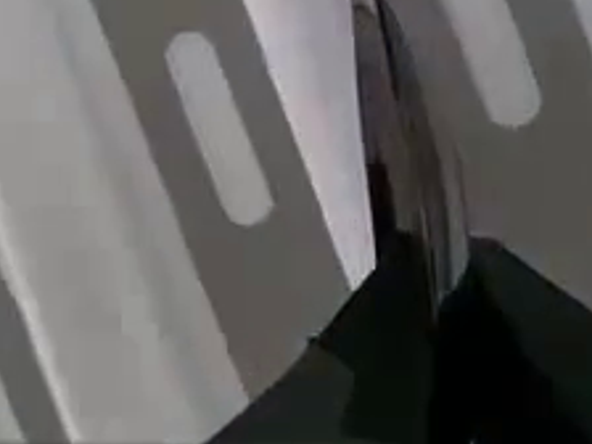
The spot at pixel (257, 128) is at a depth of 18.5 cm.
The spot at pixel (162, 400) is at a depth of 20.4 cm.
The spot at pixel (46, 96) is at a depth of 20.2 cm.
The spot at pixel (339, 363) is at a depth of 7.3 cm.
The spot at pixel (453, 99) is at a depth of 17.1 cm.
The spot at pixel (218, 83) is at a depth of 18.6 cm.
